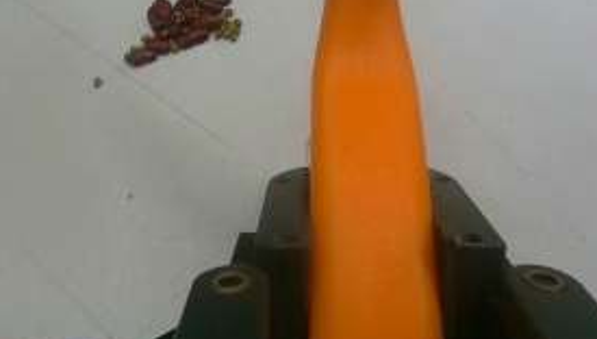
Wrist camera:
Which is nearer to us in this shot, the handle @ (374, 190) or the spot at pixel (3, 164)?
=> It looks like the handle @ (374, 190) is nearer.
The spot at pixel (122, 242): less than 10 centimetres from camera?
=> no
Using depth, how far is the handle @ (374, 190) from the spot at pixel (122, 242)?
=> I'd say 14.7 centimetres.
